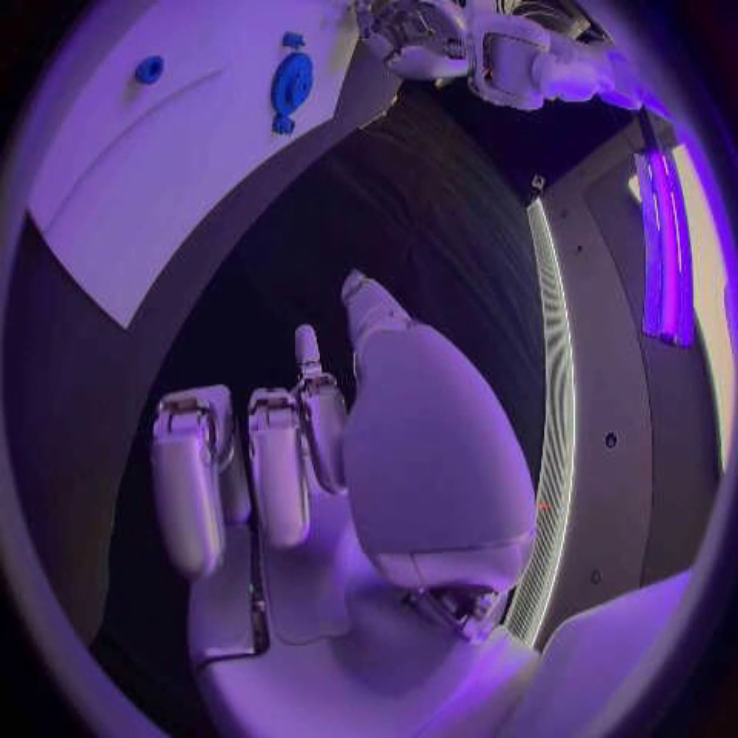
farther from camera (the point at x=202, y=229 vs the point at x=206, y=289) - The point at x=206, y=289.
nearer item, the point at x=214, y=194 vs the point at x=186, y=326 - The point at x=214, y=194.
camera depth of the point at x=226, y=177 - 5.9 inches.
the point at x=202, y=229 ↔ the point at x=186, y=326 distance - 4.0 inches.
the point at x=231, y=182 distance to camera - 6.3 inches.
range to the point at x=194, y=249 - 6.4 inches.
